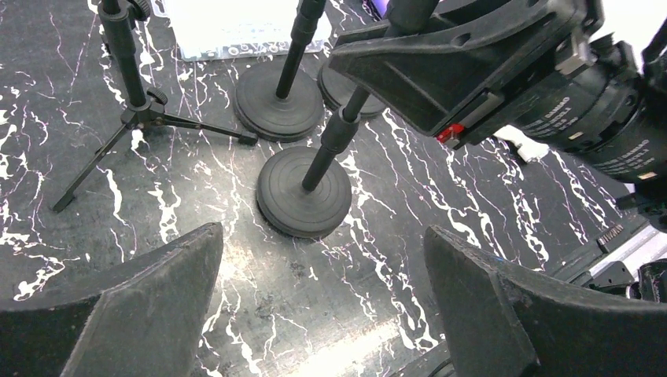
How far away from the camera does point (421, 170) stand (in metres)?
0.475

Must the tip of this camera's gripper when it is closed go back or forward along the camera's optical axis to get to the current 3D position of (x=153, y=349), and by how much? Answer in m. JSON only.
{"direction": "back", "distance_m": 0.058}

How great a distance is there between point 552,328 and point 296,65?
1.163 ft

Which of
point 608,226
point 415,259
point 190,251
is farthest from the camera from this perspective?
point 608,226

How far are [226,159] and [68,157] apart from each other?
0.155 m

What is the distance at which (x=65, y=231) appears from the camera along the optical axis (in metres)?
0.317

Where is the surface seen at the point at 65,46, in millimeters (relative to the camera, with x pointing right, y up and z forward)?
(-299, 166, 383)

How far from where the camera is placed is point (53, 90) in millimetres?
361

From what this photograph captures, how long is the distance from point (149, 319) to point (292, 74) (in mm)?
339

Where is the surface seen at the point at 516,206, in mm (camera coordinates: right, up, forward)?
(282, -23, 504)

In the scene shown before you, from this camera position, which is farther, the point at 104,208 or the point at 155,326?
the point at 104,208

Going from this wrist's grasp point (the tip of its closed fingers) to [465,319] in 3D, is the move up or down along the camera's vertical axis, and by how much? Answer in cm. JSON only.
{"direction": "down", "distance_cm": 2.2}

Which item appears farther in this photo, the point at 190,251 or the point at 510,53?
the point at 510,53

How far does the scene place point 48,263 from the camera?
304mm

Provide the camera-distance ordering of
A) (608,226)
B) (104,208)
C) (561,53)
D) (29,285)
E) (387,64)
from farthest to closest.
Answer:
(608,226), (104,208), (29,285), (387,64), (561,53)

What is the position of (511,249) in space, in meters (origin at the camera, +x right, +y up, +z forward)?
(0.257, -0.080, 0.471)

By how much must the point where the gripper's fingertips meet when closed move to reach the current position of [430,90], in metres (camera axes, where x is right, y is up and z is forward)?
(0.062, 0.076, 0.047)

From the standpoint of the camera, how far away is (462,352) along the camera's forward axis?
108mm

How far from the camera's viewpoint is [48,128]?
0.346m

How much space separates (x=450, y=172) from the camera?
48.9cm

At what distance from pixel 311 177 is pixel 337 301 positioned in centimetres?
13.9

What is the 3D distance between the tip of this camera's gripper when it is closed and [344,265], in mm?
250

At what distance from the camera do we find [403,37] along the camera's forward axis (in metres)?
0.186

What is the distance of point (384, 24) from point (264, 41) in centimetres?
29.4

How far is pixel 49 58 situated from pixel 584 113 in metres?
0.498

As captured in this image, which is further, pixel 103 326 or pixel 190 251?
pixel 190 251

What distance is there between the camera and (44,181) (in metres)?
0.327
